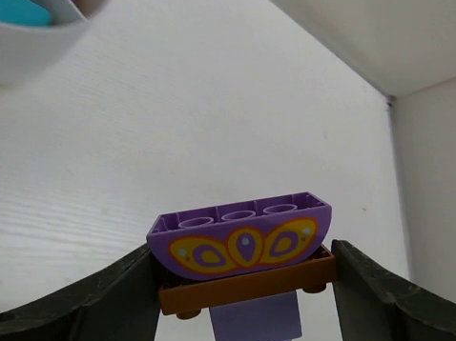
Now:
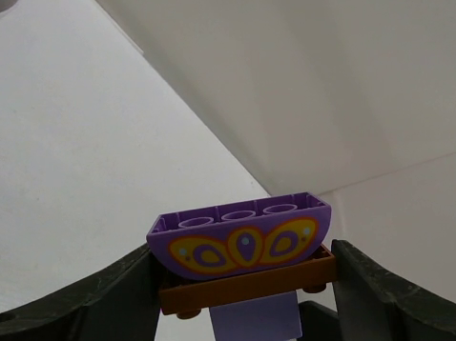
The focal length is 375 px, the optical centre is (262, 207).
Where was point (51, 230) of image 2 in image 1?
[190, 202]
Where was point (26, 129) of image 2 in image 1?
[145, 106]
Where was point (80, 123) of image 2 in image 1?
[189, 81]
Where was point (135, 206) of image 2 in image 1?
[256, 153]
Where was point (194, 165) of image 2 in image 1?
[302, 87]
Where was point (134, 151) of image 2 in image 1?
[244, 93]
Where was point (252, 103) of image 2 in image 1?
out of view
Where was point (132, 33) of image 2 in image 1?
out of view
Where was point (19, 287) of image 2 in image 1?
hidden
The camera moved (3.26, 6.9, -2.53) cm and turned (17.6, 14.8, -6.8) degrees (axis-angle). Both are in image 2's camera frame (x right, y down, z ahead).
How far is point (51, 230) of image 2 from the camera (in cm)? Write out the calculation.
Match in image 1: (190, 202)
Lens distortion: small
Corrected for the turn = (190, 202) rotated by (-17.6, -14.8, 6.8) degrees = (69, 310)
Disparity in y = 310 − 230 = 80 px
Pixels from centre = 310 − 207 = 103 px
Depth = (focal length × move down − pixels from centre × move ahead) / disparity = (375 × 6.9 − 103 × (-2.53)) / 80 = (2587.5 − (-260.59)) / 80 = 2848.09 / 80 = 35.6 cm
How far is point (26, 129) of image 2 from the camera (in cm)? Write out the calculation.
Match in image 1: (145, 106)
Lens distortion: small
Corrected for the turn = (145, 106) rotated by (-17.6, -14.8, 6.8) degrees = (42, 199)
Disparity in y = 199 − 129 = 70 px
Pixels from centre = 199 − 207 = -8 px
Depth = (focal length × move down − pixels from centre × move ahead) / disparity = (375 × 6.9 − (-8) × (-2.53)) / 70 = (2587.5 − 20.24) / 70 = 2567.26 / 70 = 36.7 cm
